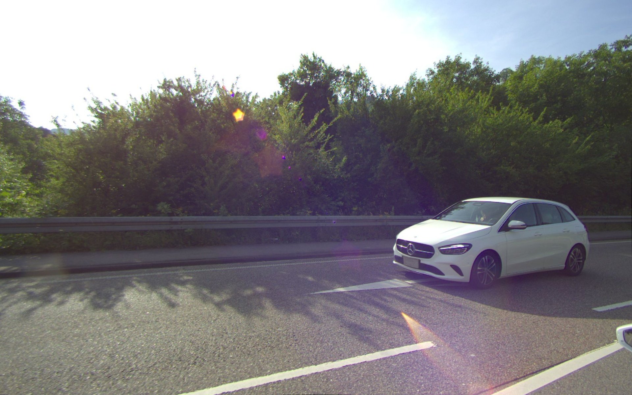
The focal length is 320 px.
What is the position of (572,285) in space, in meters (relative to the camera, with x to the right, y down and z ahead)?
(4.45, 1.45, 5.69)

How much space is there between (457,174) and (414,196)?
206cm

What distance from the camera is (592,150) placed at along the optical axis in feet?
64.0

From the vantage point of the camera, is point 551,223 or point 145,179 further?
point 145,179

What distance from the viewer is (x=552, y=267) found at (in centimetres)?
656

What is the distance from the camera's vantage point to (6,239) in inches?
258

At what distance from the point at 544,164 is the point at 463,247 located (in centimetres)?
1452

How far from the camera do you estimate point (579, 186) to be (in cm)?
1755

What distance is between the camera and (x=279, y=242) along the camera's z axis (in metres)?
8.83

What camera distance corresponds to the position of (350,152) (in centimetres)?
1420

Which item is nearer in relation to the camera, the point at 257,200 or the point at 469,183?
the point at 257,200

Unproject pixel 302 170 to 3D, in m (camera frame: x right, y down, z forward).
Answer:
(-0.53, -0.97, 11.13)

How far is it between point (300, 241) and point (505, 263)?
5068 millimetres

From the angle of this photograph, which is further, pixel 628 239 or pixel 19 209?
pixel 628 239

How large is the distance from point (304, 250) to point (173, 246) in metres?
3.11

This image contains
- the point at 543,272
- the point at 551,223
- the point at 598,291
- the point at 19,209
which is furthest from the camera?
the point at 19,209

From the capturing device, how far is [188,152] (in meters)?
10.7

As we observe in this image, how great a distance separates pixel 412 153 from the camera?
1191 cm

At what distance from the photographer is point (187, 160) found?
1008 centimetres

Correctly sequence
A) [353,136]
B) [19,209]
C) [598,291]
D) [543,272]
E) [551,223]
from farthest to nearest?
[353,136] > [19,209] > [543,272] > [551,223] > [598,291]

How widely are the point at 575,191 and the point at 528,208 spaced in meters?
14.6

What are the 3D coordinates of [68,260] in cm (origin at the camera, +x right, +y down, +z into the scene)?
(-462, 108, 599)

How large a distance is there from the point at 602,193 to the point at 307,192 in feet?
60.9
